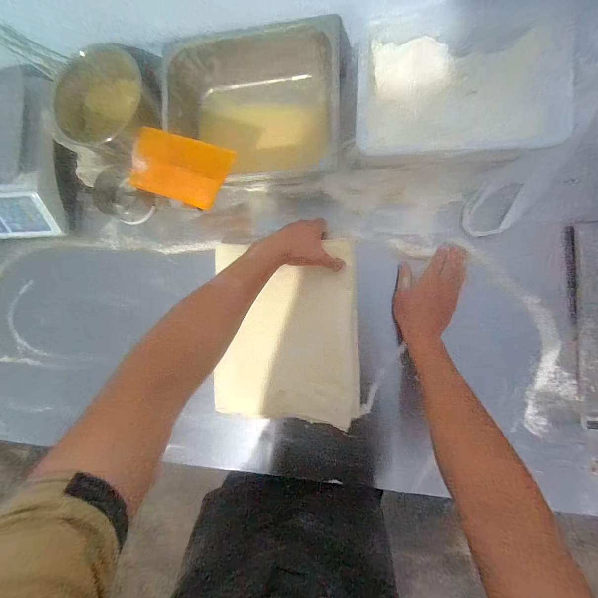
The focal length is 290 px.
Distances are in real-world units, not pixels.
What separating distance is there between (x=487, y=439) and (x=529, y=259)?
1.119ft

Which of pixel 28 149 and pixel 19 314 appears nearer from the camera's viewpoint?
pixel 28 149

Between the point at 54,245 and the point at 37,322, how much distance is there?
19.7cm

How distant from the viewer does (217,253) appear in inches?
23.73

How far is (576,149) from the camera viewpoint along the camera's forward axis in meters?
0.50

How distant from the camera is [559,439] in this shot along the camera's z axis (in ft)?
1.66

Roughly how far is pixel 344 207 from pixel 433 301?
9.79 inches

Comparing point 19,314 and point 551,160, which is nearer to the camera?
point 551,160

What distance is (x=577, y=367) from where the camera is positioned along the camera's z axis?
50.4cm

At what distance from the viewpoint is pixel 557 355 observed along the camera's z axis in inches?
20.11

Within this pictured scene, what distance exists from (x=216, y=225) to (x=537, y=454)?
2.429 feet

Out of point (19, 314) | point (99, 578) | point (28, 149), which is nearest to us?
point (99, 578)

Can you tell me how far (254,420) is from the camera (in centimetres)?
60.0

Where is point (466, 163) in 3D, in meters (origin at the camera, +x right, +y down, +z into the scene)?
(0.298, -0.241, 0.522)

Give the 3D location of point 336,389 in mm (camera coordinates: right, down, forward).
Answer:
(66, 161, 520)

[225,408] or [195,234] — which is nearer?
[225,408]

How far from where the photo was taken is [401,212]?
56.0 centimetres

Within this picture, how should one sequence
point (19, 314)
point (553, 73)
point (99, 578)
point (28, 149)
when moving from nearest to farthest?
point (99, 578) < point (553, 73) < point (28, 149) < point (19, 314)

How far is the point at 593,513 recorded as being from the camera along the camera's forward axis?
49.4cm

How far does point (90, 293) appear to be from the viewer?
71.8 cm

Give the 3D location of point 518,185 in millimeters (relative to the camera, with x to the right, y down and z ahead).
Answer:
(384, -199, 514)

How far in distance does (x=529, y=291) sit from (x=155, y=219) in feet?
2.50

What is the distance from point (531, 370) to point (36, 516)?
66.4 centimetres
